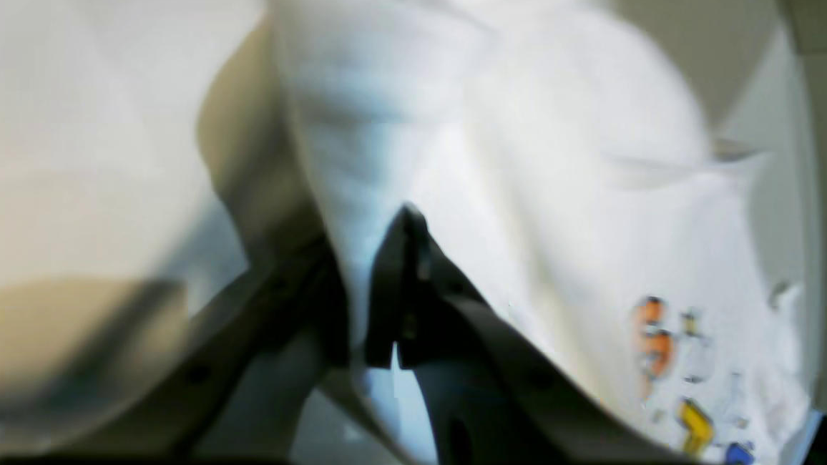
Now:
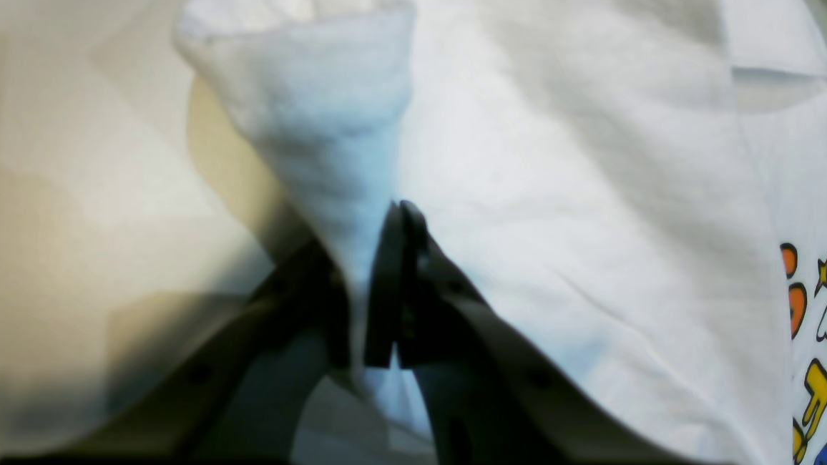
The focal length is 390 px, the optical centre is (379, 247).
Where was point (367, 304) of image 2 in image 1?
moved
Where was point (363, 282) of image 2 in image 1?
moved
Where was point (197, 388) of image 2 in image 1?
on the gripper
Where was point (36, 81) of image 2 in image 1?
out of view
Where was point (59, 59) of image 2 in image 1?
out of view
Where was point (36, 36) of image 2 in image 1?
out of view
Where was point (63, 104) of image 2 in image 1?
out of view
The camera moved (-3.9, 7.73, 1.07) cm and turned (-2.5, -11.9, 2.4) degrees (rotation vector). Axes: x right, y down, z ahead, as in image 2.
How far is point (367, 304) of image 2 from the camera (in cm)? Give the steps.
In image 1: it moved, so can't triangulate
Depth by eye ≈ 9.7 cm
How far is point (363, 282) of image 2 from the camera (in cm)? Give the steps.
In image 1: it moved, so can't triangulate
Depth by eye ≈ 9.7 cm
